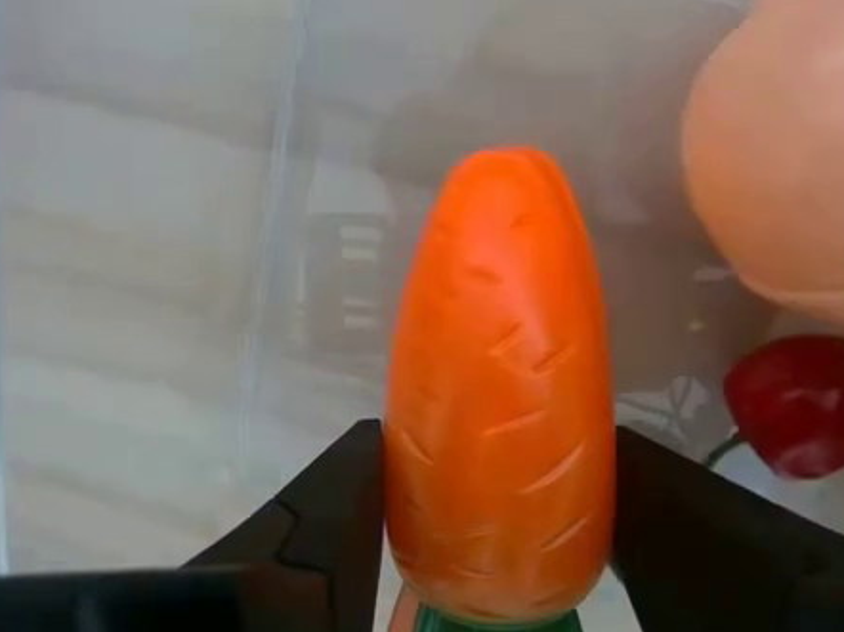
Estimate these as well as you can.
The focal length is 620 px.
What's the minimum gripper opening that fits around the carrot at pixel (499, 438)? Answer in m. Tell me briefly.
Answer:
The breadth of the carrot at pixel (499, 438) is about 0.034 m.
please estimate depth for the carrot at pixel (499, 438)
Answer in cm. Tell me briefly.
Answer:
From the lens, the carrot at pixel (499, 438) is about 8.9 cm away.
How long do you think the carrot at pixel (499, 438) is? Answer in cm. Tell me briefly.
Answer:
The object referred to as the carrot at pixel (499, 438) is roughly 7.3 cm long.
